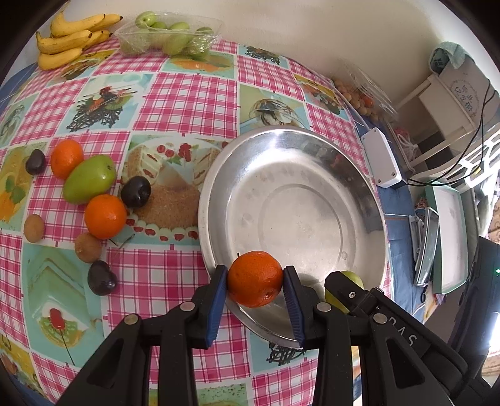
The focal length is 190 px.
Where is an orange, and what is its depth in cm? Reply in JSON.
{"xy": [256, 275], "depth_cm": 10.7}
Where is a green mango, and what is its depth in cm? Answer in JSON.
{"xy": [92, 178], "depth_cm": 11.3}
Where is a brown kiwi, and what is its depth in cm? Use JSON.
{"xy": [92, 251], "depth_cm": 11.0}
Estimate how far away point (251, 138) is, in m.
0.175
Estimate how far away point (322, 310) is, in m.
0.073
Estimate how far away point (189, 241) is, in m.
0.161
